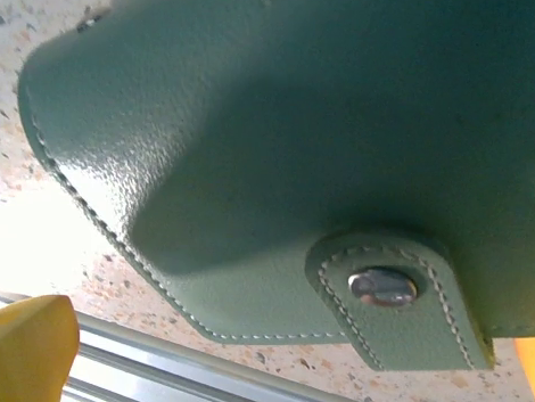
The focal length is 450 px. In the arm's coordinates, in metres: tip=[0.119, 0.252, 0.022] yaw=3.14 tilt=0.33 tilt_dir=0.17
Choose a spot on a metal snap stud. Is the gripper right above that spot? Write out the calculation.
Metal snap stud: pixel (381, 287)
Spot straight below the gripper: (314, 271)
Gap right in the image ≈ 0.017 m
Gap up in the image ≈ 0.025 m, ignoring height (the point only appears below the landing spot because of the viewpoint)
Image right, in the arm's axes = (cos(yaw), sin(yaw)) = (cos(3.14), sin(3.14)) = (-1.000, 0.002)
Image up, in the arm's axes = (-sin(yaw), cos(yaw)) = (-0.002, -1.000)
Move = gap right × image right + gap up × image up = 0.017 × (-1.000, 0.002) + 0.025 × (-0.002, -1.000) = (-0.017, -0.025) m
New position = tip + move = (0.119, 0.252) + (-0.017, -0.025) = (0.102, 0.227) m
Distance to move = √((-0.017)² + (-0.025)²) = 0.030 m
Lined up (within 0.02 m)? 0.030 ≥ 0.02, so no
